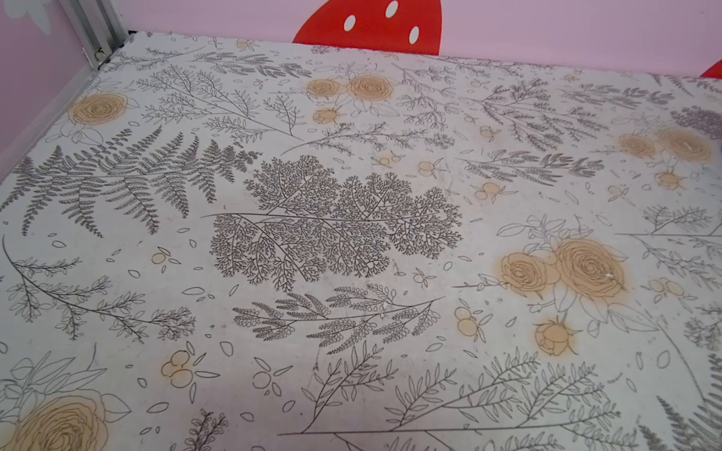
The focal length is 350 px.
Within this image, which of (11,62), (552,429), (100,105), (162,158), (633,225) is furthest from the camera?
(11,62)

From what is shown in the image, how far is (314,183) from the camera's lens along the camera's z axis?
0.237m

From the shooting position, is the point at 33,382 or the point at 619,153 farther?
the point at 619,153

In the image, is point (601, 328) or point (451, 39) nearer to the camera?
point (601, 328)

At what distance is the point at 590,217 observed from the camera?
0.728 ft

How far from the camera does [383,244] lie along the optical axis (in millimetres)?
206

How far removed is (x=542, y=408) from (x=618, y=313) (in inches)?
2.82

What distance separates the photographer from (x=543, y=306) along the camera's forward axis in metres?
0.181

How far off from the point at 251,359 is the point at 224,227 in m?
0.083

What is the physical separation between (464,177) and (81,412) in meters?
0.239

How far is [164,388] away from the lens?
15.3cm

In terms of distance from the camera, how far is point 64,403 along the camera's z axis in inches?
5.87

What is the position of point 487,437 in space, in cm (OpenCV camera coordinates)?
(5.4, 8.5, 14.0)

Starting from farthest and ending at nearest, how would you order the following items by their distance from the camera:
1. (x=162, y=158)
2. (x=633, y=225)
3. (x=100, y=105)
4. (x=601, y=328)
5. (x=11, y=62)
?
(x=11, y=62), (x=100, y=105), (x=162, y=158), (x=633, y=225), (x=601, y=328)

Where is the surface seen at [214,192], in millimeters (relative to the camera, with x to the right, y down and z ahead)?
(-93, -18, 231)

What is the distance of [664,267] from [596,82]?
194 millimetres

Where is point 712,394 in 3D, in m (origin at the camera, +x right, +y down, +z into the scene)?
(0.165, 0.074, 0.152)

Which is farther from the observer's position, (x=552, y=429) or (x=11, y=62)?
(x=11, y=62)

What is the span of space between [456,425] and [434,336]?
3.9 cm

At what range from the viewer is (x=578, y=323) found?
175mm

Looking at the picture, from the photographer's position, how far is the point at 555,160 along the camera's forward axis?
25.6 centimetres

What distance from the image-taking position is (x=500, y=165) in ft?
0.824

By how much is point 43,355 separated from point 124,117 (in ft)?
0.589
